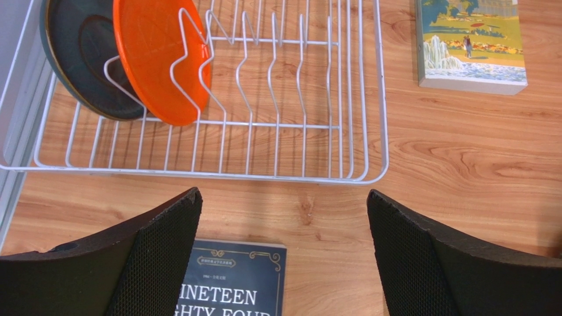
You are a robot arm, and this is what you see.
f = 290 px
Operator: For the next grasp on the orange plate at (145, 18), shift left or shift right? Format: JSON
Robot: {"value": "left"}
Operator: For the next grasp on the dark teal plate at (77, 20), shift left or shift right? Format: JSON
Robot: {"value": "left"}
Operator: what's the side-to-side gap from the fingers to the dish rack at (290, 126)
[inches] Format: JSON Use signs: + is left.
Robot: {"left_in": -0.2}
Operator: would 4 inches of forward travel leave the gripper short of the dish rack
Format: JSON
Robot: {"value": true}
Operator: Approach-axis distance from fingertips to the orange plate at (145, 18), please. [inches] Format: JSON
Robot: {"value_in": 6.7}
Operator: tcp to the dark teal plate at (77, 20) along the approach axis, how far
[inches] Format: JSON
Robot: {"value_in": 6.9}
